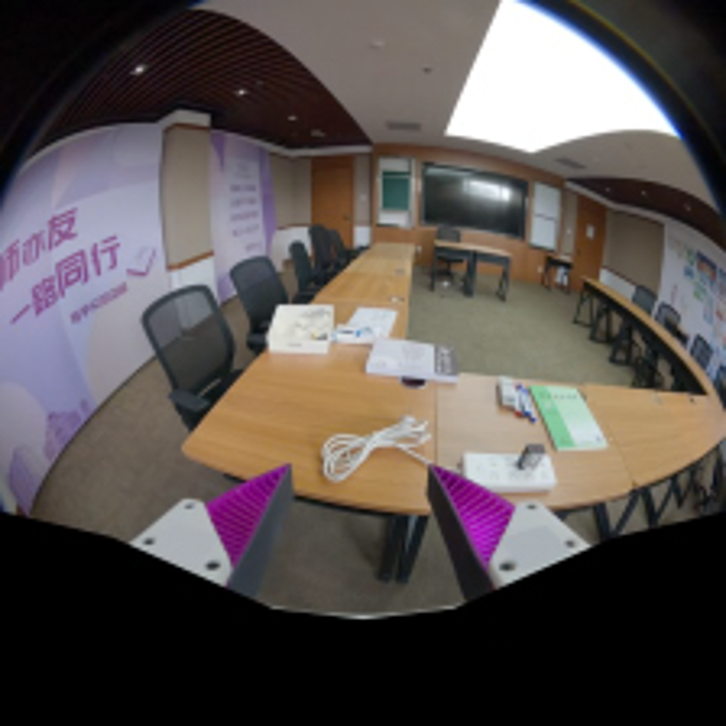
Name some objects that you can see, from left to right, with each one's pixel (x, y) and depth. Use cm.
black office chair: [186, 328]; 113.7 cm
black office chair: [257, 283]; 172.7 cm
white box: [296, 328]; 99.1 cm
black office chair: [309, 283]; 240.9 cm
black office chair: [325, 264]; 283.9 cm
black office chair: [338, 244]; 341.4 cm
white coiled cable: [341, 455]; 59.1 cm
thick white book: [390, 358]; 91.0 cm
large black screen: [448, 196]; 474.6 cm
black office chair: [448, 257]; 404.6 cm
white power strip: [494, 471]; 51.1 cm
green booklet: [572, 426]; 63.1 cm

